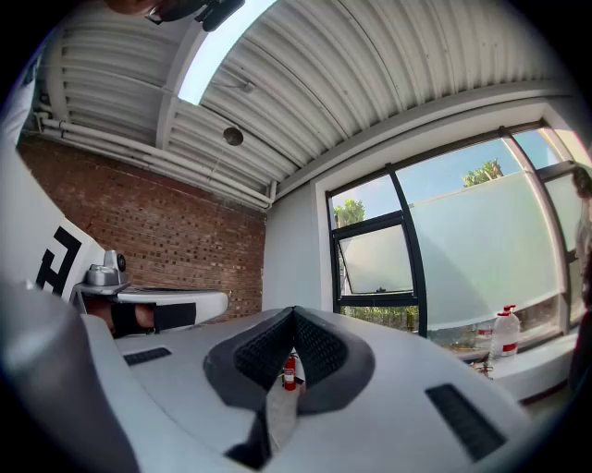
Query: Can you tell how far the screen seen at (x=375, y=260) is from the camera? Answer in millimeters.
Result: 1546 mm.
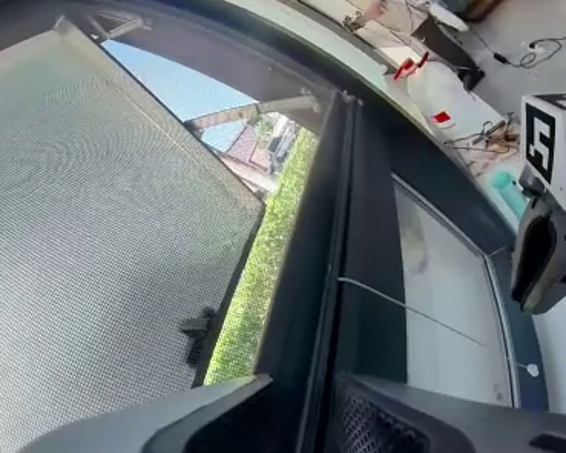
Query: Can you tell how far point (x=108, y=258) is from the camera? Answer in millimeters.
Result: 356 mm.
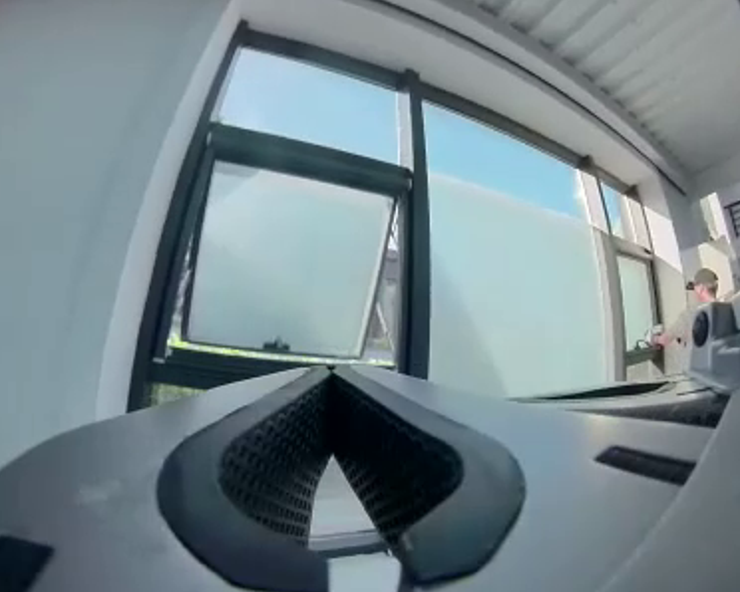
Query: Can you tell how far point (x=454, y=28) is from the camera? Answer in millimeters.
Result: 1112 mm.
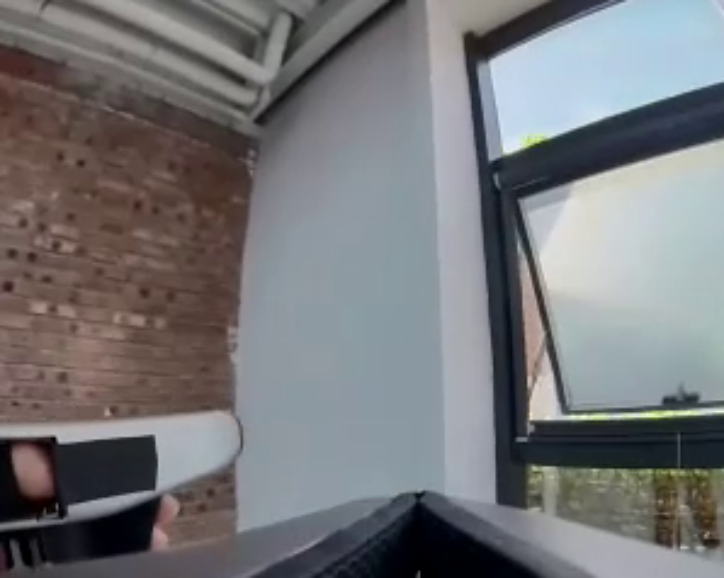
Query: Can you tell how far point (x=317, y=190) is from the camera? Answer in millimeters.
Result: 1333 mm.
